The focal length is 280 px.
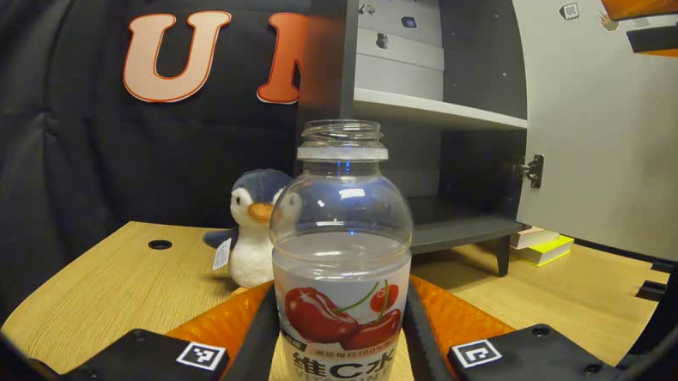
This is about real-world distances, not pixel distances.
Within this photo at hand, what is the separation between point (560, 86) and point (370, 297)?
0.47 meters

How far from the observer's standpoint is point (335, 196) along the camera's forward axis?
10.7cm

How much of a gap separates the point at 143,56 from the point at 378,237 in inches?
32.48

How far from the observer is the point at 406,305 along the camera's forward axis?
0.12 metres

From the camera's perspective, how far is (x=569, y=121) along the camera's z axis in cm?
30.4

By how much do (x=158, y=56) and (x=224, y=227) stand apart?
0.58 metres

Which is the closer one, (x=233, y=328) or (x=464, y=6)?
(x=233, y=328)

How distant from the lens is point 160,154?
0.62 meters

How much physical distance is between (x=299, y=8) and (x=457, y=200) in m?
0.73

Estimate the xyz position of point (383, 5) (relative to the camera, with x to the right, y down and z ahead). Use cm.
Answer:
(11.5, -52.1, 53.5)

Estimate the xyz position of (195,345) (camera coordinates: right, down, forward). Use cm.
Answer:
(-5.0, 6.5, 7.4)

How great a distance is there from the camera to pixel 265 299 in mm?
125

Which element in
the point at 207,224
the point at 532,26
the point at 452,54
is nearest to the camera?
the point at 532,26

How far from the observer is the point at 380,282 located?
10.1cm

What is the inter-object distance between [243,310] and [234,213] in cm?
28.0

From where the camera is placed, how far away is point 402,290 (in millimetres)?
111

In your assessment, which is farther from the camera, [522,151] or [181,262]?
[181,262]

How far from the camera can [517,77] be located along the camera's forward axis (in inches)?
15.58

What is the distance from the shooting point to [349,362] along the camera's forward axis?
10.6 centimetres

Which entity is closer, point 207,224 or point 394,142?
point 394,142

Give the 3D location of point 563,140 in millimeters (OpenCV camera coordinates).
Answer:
(355, -75, 320)

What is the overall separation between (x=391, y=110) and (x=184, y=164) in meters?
0.57

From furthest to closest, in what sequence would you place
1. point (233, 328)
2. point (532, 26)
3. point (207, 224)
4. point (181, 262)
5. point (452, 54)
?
1. point (207, 224)
2. point (452, 54)
3. point (181, 262)
4. point (532, 26)
5. point (233, 328)
